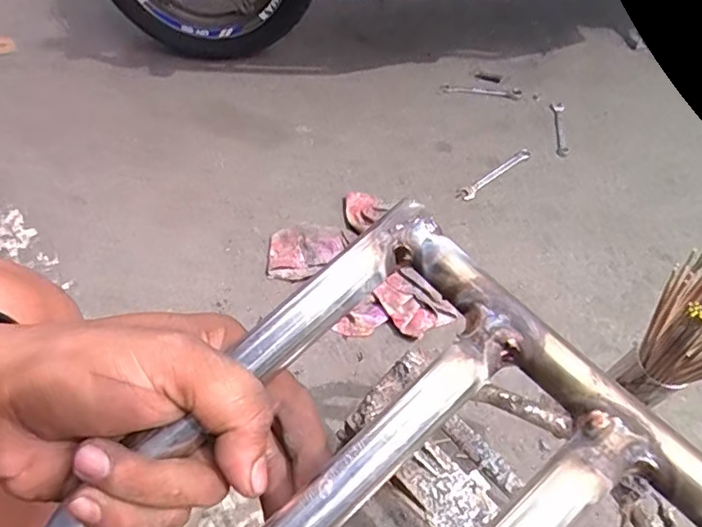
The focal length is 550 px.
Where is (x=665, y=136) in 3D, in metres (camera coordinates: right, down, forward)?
(0.704, -0.284, 1.224)

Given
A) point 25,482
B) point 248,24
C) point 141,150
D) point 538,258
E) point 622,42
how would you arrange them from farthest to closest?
point 622,42, point 248,24, point 141,150, point 538,258, point 25,482

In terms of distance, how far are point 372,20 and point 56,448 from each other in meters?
1.272

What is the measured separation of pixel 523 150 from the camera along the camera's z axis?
1152mm

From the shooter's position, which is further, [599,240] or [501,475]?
[599,240]

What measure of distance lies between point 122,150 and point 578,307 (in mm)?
909

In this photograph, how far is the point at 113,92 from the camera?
1.203 meters

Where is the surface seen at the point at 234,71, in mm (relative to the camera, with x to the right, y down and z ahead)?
(-264, -436, 1244)

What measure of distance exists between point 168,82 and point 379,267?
1.145 meters

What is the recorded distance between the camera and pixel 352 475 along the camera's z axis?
194 mm

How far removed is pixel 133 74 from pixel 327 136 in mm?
468

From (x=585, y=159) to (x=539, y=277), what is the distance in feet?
1.142

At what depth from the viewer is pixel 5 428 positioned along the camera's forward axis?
0.197 m

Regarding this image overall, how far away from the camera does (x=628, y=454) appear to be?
175 millimetres

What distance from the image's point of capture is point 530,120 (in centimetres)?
122.1

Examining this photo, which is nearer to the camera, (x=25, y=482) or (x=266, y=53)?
(x=25, y=482)

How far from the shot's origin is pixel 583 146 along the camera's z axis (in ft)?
3.879

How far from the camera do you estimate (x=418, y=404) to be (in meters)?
0.200

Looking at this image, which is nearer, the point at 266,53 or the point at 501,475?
the point at 501,475

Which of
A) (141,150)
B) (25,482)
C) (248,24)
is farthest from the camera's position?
(248,24)

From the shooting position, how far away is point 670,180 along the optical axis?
1146mm

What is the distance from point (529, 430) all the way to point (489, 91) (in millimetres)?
799

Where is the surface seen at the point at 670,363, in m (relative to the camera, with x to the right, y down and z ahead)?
(0.255, 0.080, 0.436)
